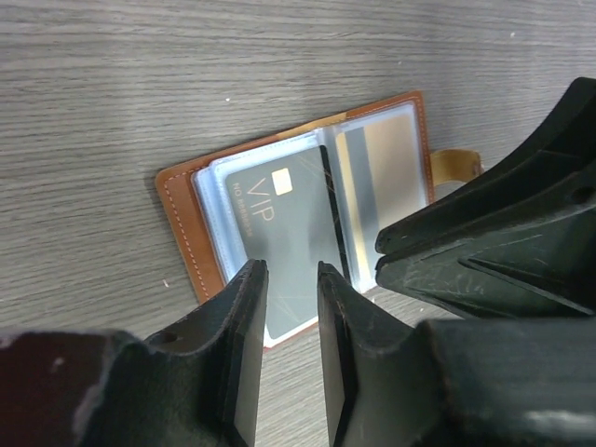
**Question:** Could you figure out which of pixel (395,132) and pixel (20,64) is farther away?
**Answer:** pixel (395,132)

**Question:** Length of the straight line joining pixel (20,64) and pixel (52,101)?
**Answer:** 13 mm

**Question:** Guess how far pixel (306,65) is from the lens.
**Answer:** 177 mm

**Question:** Work out how far pixel (47,279) is from the camera's viewpoint.
**Answer:** 136 mm

**Question:** Compare the depth of pixel (118,266) and pixel (52,101). Which is farther?
**Answer:** pixel (118,266)

**Question:** What's the distance from my viewpoint to pixel (349,364)?
**Answer:** 66 mm

